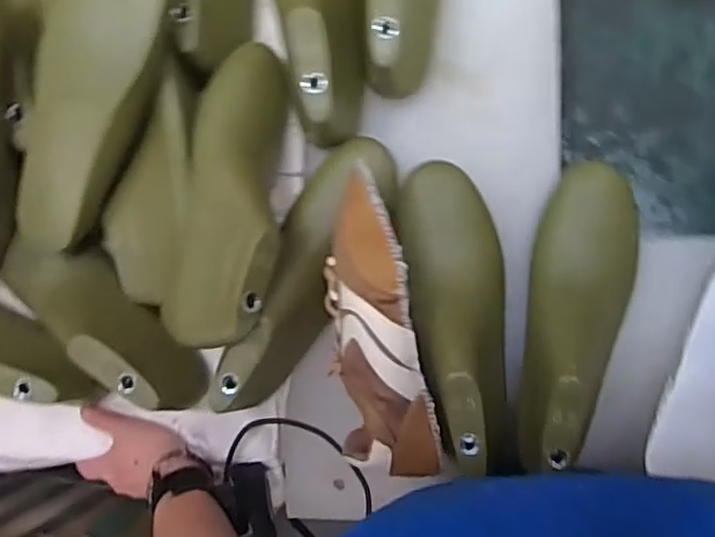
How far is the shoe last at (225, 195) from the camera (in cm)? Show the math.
Edges: (259, 42), (206, 348)
Actual size: about 25.0 cm
Size in pixels = sqrt((259 - 206)^2 + (348 - 42)^2) = 311 px
Focal length: about 660 px
Depth = focal length * actual size / size in pixels = 660 * 25.0 / 311 = 53.1 cm
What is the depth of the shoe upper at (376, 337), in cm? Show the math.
Edges: (359, 161), (416, 476)
Actual size: about 24.0 cm
Size in pixels = sqrt((416 - 359)^2 + (476 - 161)^2) = 320 px
Depth = focal length * actual size / size in pixels = 660 * 24.0 / 320 = 49.5 cm
